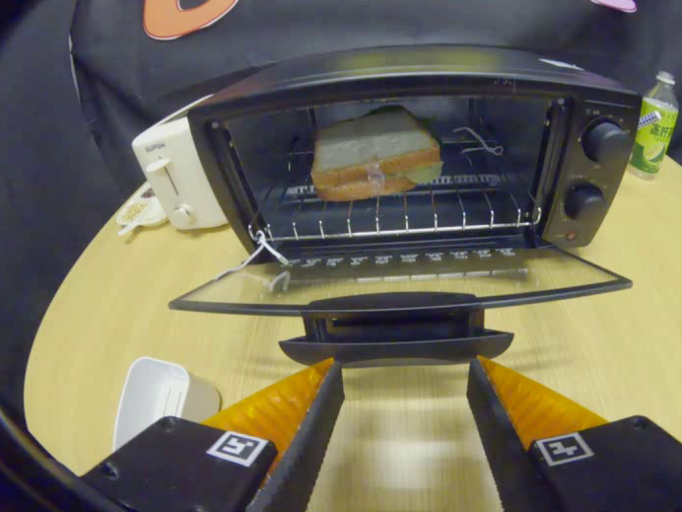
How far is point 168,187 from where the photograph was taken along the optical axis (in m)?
0.33

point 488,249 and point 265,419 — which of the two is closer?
point 265,419

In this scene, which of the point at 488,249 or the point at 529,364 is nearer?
the point at 529,364

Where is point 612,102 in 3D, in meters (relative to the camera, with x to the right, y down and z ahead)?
(0.172, -0.118, 0.125)

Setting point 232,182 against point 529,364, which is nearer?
point 529,364

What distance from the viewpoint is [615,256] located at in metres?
0.22

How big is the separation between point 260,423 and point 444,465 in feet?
0.41

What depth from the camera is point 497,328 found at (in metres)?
0.21

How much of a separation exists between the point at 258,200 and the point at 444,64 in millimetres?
194

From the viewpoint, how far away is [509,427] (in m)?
0.08

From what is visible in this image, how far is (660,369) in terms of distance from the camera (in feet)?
0.42

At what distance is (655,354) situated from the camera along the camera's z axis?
140 mm

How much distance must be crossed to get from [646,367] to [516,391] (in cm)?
16.4

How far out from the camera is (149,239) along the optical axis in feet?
1.31

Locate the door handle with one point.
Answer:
(396,337)

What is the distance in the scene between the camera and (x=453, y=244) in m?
0.26

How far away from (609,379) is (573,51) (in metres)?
0.71

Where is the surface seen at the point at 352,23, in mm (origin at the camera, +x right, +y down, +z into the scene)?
(-12, -498, 441)
